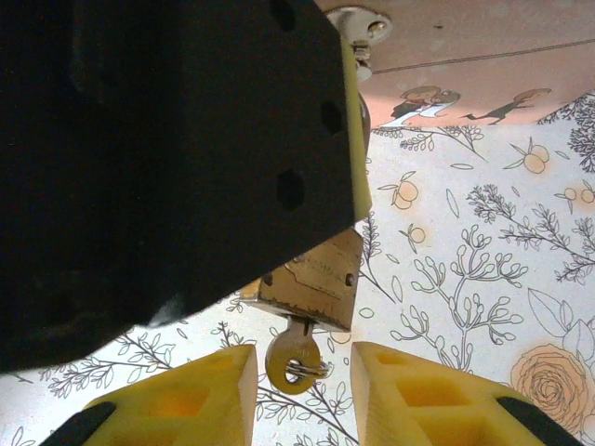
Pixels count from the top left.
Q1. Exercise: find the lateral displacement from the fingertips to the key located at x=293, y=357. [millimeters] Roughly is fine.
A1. left by 3 millimeters

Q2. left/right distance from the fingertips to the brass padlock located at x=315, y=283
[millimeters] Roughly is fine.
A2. right by 2 millimeters

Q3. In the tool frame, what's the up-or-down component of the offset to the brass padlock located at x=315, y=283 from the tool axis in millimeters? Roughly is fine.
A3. up by 24 millimeters

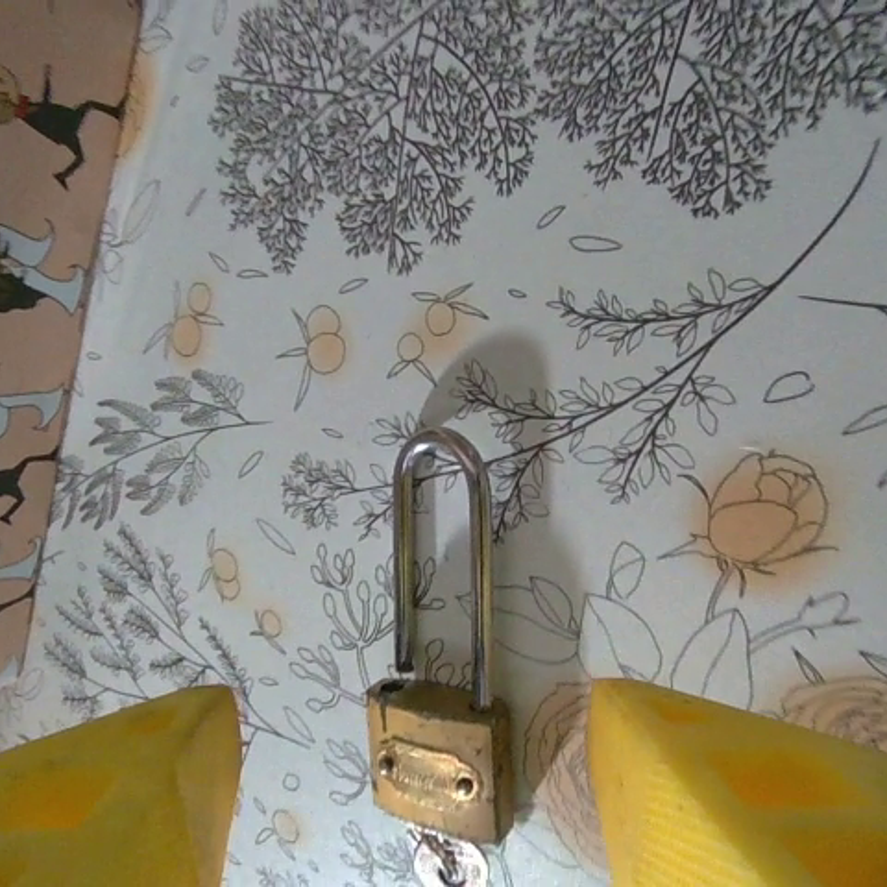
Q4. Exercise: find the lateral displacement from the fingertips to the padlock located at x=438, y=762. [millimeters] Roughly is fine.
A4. right by 6 millimeters

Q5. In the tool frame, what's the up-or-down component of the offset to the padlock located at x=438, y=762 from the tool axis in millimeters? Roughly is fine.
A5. down by 44 millimeters

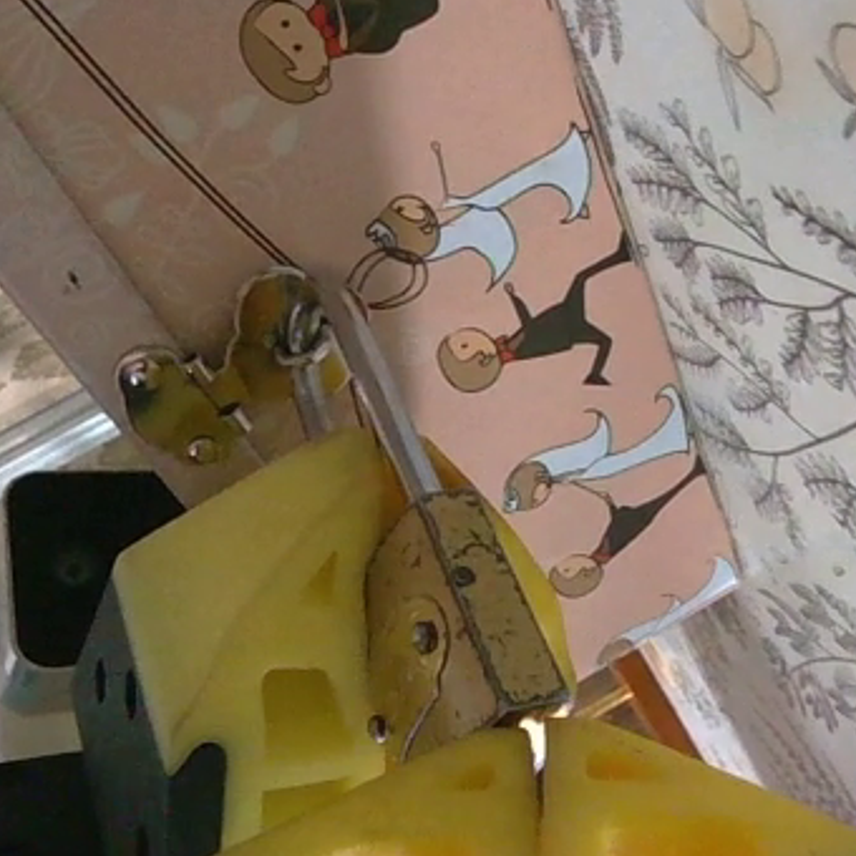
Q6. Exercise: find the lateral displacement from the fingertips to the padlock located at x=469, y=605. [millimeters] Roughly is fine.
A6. left by 7 millimeters

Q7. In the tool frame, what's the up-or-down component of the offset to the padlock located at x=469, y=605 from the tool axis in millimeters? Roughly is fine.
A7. up by 8 millimeters

